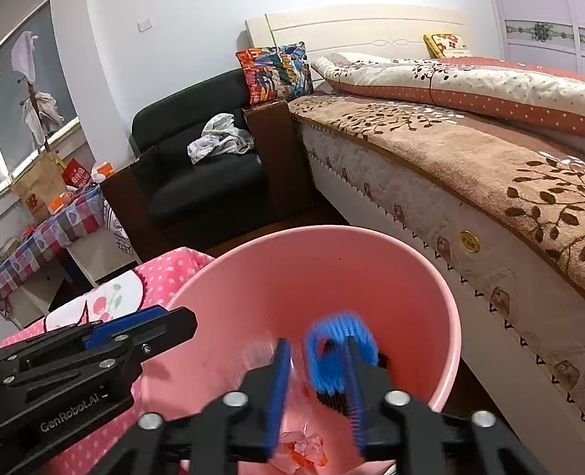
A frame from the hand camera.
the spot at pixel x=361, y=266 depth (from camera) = 24.8 cm.
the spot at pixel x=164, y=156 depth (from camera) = 142.0 cm.
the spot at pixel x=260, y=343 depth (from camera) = 28.3 cm.
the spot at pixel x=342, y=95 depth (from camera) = 113.6 cm.
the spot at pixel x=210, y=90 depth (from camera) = 143.2 cm.
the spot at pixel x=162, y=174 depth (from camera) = 137.8 cm.
